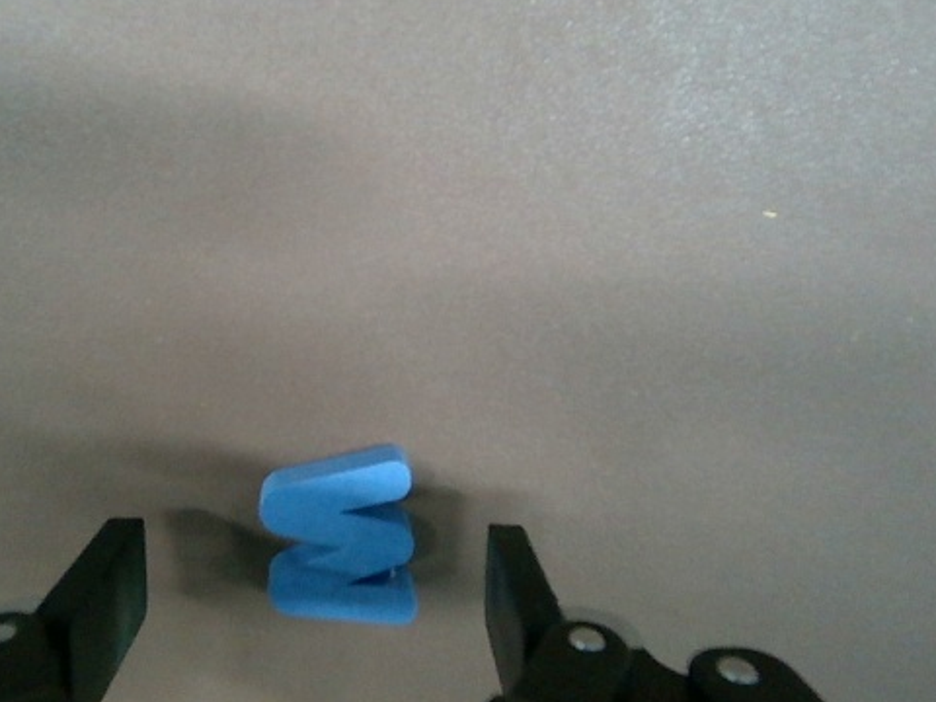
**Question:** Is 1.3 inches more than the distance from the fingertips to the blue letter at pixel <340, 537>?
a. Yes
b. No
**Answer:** a

